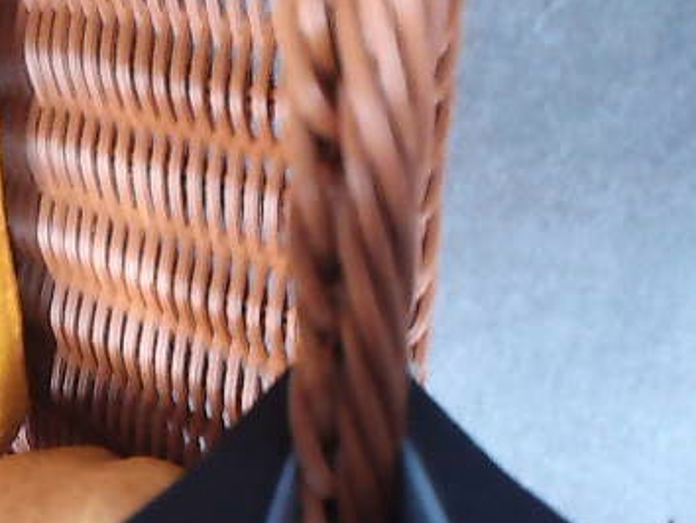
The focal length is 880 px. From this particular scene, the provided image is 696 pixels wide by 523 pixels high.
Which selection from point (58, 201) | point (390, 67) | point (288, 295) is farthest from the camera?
point (58, 201)

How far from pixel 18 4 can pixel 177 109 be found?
0.056m

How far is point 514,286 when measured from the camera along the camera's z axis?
0.308 m

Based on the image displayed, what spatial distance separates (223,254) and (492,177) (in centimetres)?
13.8

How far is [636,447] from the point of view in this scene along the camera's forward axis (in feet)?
1.023

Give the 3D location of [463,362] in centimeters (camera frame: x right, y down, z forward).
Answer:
(4.1, 3.6, 31.9)

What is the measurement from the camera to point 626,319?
30.2 cm

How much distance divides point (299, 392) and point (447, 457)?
0.018 meters

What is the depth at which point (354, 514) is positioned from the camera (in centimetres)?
10.4

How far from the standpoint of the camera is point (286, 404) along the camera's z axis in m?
0.113

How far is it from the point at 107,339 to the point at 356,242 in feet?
0.445

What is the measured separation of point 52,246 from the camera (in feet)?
0.725

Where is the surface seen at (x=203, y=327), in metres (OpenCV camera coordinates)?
(-0.032, 0.014, 0.196)

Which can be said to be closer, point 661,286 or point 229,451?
point 229,451

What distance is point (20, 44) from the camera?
0.213 metres

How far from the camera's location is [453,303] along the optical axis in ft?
1.033

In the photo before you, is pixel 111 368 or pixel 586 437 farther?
pixel 586 437
